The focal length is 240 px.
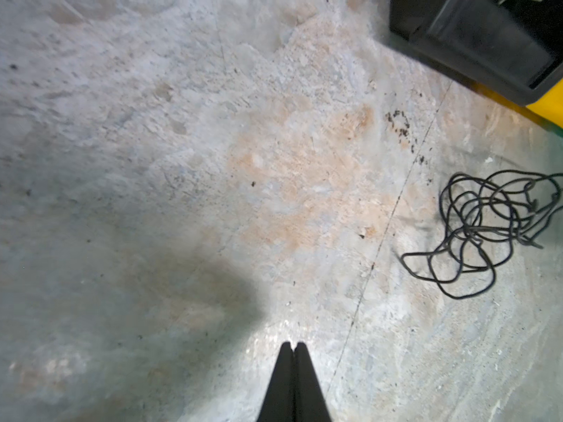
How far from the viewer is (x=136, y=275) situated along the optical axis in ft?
0.301

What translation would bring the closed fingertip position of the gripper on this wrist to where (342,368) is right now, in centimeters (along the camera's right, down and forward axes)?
(3.2, 3.0, 3.8)

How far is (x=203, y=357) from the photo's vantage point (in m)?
0.101

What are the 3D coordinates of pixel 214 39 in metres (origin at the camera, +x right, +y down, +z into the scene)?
(-0.028, -0.068, 0.104)

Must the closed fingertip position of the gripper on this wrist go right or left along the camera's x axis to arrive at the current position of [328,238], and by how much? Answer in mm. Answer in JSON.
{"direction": "right", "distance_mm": 23}

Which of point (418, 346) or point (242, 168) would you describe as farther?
point (418, 346)

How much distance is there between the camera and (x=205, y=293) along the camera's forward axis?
0.333 ft

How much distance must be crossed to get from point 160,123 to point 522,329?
1.101 ft

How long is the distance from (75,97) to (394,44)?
0.165m

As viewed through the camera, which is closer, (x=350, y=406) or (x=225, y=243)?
(x=225, y=243)

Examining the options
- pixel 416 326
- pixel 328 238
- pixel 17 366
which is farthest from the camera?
pixel 416 326

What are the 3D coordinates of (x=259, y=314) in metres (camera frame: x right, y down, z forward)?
(-0.010, 0.046, 0.111)

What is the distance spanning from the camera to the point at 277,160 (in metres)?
0.115

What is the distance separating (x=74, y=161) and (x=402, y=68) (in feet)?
0.577

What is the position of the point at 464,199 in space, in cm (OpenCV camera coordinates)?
(14.1, -0.8, 17.8)

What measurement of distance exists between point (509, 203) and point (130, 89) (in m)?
0.279

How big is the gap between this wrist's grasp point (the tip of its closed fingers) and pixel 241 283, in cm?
3.4

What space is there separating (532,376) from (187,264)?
35.0 centimetres

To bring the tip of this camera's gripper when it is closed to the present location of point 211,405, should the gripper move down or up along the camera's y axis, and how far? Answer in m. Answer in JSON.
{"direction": "down", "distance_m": 0.026}

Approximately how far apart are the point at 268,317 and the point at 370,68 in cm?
14.1

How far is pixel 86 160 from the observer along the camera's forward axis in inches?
3.39

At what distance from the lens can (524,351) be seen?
22.0 centimetres

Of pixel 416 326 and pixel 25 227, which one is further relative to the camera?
pixel 416 326

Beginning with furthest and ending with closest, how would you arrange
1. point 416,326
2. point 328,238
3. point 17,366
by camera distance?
point 416,326, point 328,238, point 17,366

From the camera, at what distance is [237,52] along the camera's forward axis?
108 millimetres

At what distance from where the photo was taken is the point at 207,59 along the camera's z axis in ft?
0.336

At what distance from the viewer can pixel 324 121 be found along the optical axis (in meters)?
0.126
